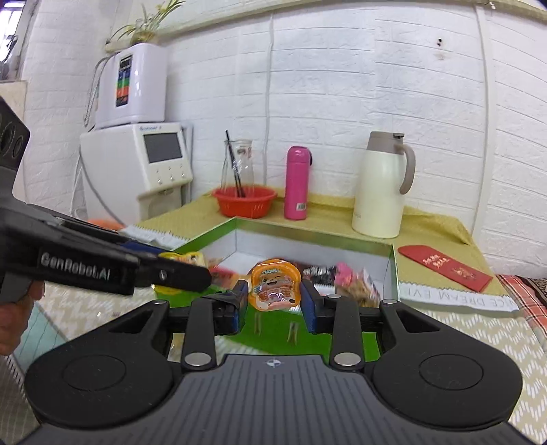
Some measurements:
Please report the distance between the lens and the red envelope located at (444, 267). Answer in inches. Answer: 16.9 inches
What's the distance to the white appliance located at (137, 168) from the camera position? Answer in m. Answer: 0.683 meters
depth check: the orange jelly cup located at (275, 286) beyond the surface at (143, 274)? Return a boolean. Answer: true
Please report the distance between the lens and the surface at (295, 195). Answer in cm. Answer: 68.6 centimeters
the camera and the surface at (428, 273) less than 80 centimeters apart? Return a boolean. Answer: true
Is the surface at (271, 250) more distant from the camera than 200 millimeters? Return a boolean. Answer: true
